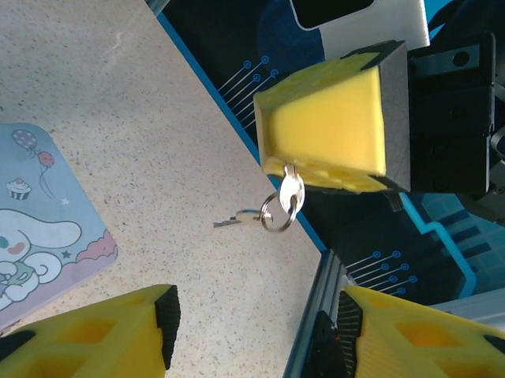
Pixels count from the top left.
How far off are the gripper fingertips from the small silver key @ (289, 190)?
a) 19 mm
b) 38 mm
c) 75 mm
b) 38 mm
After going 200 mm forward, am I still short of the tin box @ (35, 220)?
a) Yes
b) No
b) No
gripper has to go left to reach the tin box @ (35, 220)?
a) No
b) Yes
b) Yes
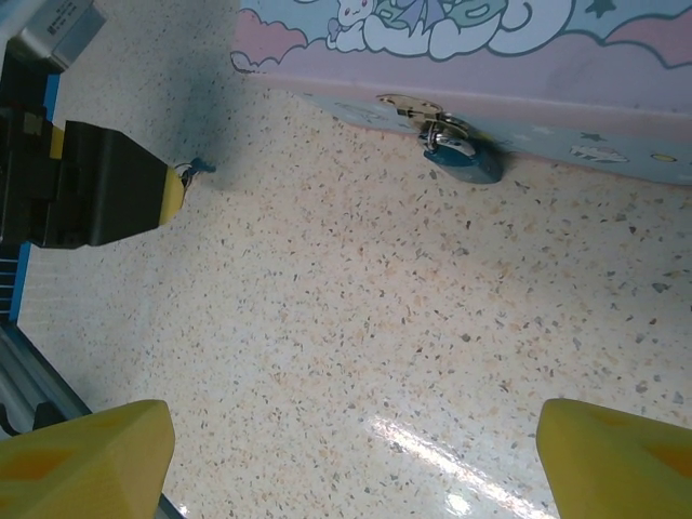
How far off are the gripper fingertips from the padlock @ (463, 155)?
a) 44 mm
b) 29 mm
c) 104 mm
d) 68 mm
c) 104 mm
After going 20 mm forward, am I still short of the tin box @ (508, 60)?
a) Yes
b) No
a) Yes
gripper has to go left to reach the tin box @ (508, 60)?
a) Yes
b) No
b) No
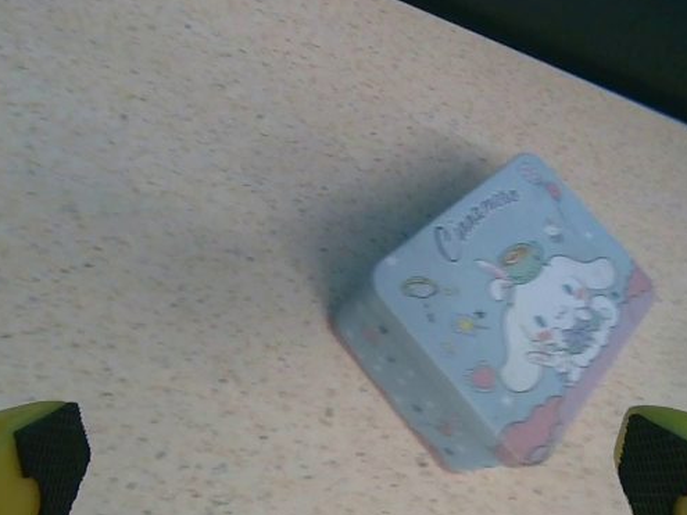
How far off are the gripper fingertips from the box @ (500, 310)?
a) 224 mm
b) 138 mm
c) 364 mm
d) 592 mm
a) 224 mm
